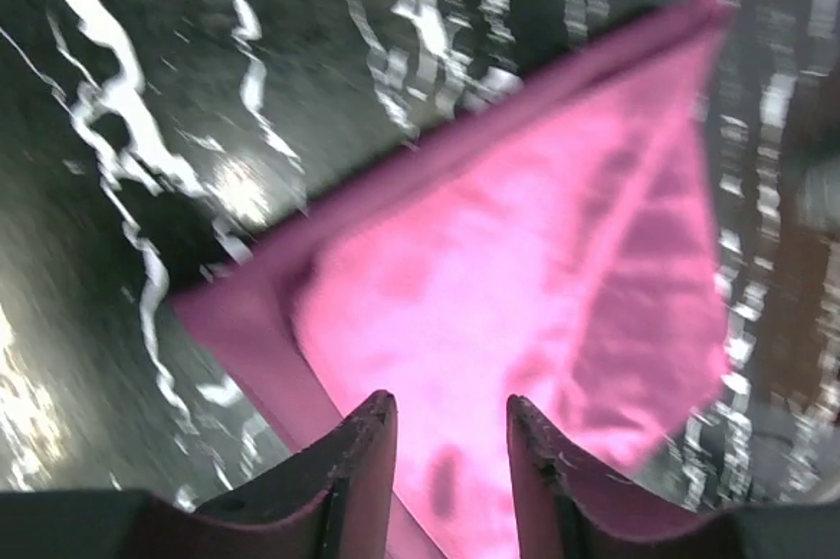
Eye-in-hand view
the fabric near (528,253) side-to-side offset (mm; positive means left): -30
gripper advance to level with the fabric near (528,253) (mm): 105
